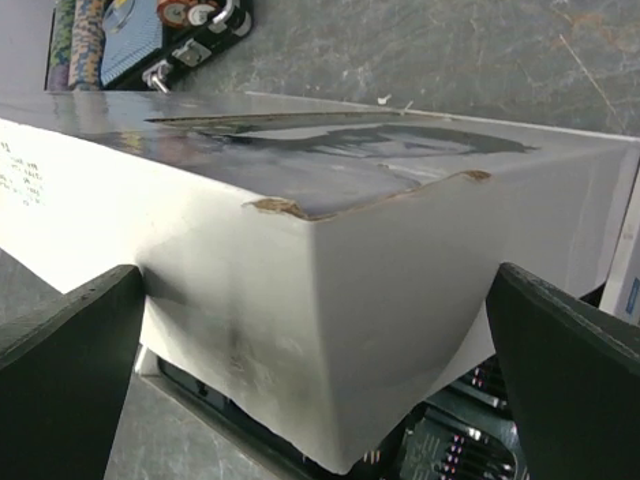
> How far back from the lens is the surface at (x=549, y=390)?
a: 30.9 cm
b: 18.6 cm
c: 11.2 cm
c: 11.2 cm
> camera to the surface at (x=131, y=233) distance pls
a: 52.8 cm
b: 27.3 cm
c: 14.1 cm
c: 14.1 cm
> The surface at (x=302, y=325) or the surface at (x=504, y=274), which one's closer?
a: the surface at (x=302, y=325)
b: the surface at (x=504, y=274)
a: the surface at (x=302, y=325)
